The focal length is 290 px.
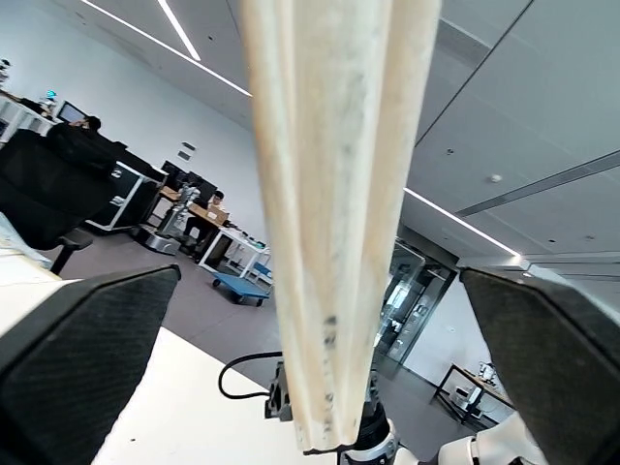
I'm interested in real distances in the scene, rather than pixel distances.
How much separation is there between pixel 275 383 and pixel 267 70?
23.0cm

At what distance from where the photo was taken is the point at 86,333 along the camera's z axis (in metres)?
0.054

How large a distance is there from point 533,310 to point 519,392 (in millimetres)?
19

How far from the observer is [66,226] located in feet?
4.352

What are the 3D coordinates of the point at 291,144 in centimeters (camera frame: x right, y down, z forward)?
(-0.3, -1.5, 4.0)

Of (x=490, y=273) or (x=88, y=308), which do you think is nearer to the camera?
(x=88, y=308)

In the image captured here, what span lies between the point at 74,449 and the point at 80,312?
23 millimetres

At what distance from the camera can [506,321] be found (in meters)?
0.069

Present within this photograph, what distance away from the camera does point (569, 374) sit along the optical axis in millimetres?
51

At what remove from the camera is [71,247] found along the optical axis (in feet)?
3.595

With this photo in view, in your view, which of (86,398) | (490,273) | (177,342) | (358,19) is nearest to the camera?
(358,19)

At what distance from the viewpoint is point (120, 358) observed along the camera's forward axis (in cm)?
6.4

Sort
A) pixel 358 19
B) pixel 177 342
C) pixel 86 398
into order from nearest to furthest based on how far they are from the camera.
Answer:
pixel 358 19 < pixel 86 398 < pixel 177 342

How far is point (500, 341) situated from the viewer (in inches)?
2.78

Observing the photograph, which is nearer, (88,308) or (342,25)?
(342,25)

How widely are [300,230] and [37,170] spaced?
1.880 m

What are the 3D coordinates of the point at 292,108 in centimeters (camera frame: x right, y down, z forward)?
(-0.3, -1.8, 3.8)

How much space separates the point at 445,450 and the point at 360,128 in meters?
0.497

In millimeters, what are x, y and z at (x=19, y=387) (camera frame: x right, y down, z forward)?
(-42, 19, 40)

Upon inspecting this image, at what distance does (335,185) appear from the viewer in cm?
4.4

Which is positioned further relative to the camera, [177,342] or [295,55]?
[177,342]

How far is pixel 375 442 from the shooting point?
33.1 cm
